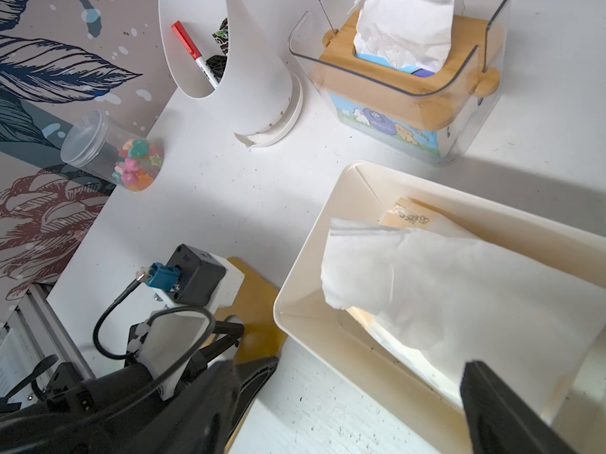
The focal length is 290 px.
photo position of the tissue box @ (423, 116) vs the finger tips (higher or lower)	higher
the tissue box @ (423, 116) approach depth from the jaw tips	18.2 cm
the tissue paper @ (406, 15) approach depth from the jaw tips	21.5 cm
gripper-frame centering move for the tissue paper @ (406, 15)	4.7 cm right / 11.4 cm up
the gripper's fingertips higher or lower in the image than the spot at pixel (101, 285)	lower
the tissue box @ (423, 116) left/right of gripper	right
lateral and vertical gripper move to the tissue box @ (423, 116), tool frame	6.2 cm right / 4.5 cm up
